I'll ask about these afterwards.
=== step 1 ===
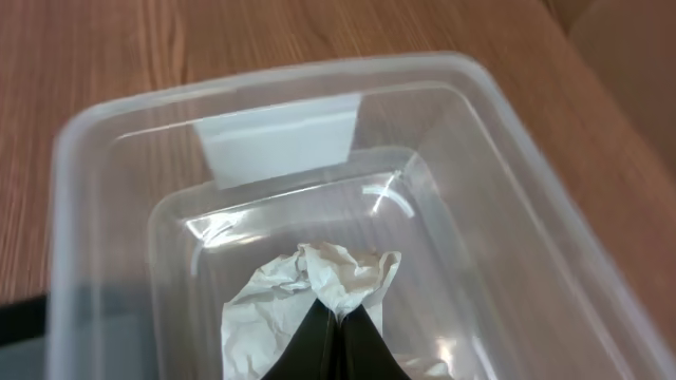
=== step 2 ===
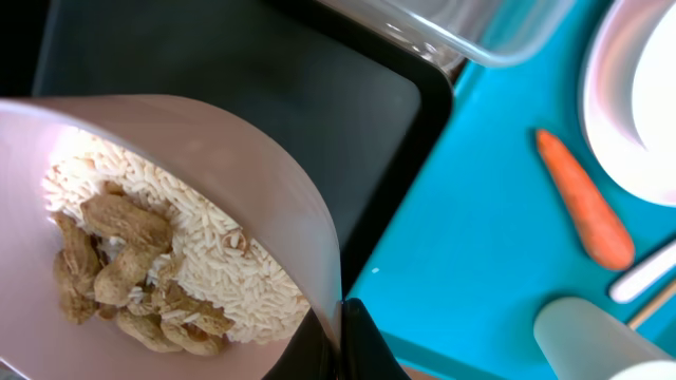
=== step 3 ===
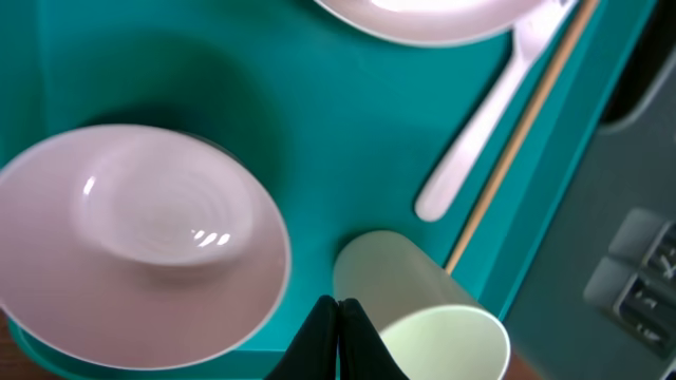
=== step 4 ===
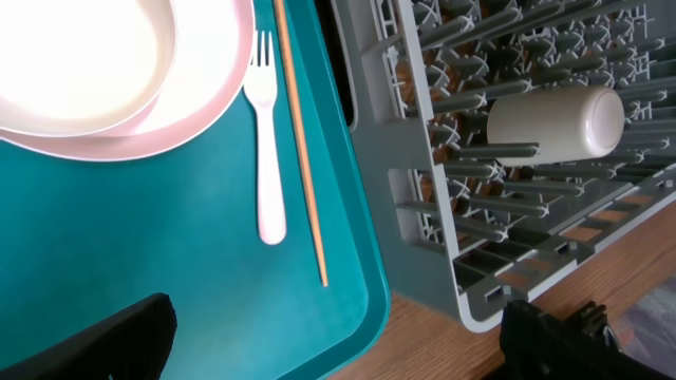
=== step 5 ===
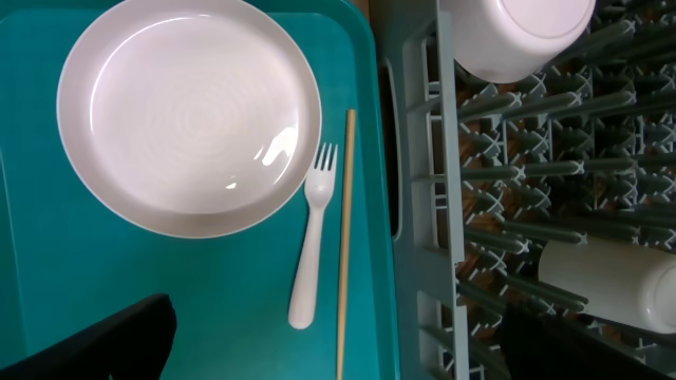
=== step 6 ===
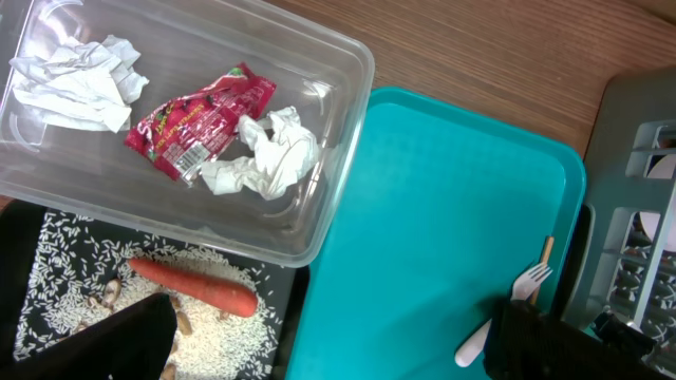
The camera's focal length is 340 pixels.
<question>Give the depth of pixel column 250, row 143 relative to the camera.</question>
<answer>318mm.</answer>
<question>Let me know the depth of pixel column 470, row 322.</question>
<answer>413mm.</answer>
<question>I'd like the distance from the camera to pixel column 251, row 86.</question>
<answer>317mm.</answer>
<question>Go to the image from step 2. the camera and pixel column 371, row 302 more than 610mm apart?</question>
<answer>No.</answer>
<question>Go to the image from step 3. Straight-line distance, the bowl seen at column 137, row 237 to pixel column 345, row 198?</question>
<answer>116mm.</answer>
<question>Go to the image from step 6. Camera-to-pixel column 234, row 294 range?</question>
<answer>334mm.</answer>
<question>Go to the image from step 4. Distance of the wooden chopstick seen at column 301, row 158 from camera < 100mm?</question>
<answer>No.</answer>
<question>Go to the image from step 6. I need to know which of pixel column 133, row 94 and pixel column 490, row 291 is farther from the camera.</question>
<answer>Pixel column 490, row 291.</answer>
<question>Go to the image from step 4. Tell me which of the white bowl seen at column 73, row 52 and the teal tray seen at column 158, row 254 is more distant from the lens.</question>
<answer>The teal tray.</answer>
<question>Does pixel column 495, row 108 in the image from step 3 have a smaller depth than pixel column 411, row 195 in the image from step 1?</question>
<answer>Yes.</answer>
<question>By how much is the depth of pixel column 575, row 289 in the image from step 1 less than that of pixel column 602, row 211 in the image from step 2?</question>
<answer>100mm.</answer>
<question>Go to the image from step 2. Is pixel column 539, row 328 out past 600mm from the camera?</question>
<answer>No.</answer>
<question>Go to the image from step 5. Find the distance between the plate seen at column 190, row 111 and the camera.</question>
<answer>270mm.</answer>
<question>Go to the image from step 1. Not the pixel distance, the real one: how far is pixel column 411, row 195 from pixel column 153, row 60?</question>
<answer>232mm.</answer>
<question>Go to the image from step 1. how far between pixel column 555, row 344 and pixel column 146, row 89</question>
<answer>312mm.</answer>
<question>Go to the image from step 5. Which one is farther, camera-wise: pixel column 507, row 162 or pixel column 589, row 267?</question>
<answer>Pixel column 507, row 162.</answer>
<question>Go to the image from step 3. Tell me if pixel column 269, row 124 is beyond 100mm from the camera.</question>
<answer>Yes.</answer>
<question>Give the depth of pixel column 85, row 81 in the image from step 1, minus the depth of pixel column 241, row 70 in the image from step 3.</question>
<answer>93mm.</answer>
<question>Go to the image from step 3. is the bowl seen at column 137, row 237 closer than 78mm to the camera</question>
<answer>No.</answer>
